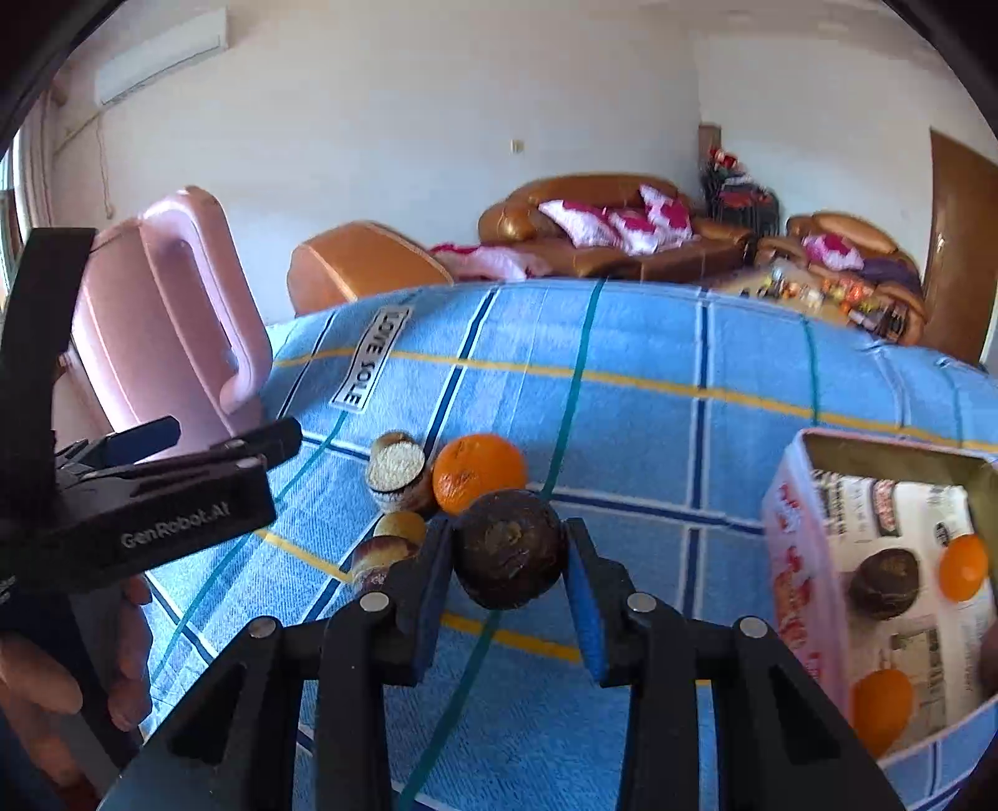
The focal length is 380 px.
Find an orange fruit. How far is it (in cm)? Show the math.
Pixel: (473, 466)
Edges: (433, 486), (519, 451)
Size in the image = sqrt((519 - 433)^2 + (486 - 451)^2) = 93 px
Real size: about 4.4 cm
Depth = focal length * real size / size in the image = 380 * 4.4 / 93 = 18.0 cm
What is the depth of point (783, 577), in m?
0.121
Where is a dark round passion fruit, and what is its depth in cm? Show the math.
Pixel: (507, 539)
Edges: (454, 552), (564, 546)
Size in the image = sqrt((564 - 454)^2 + (552 - 546)^2) = 110 px
Real size: about 3.3 cm
Depth = focal length * real size / size in the image = 380 * 3.3 / 110 = 11.4 cm
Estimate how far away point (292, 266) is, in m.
1.251
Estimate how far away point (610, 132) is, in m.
2.305
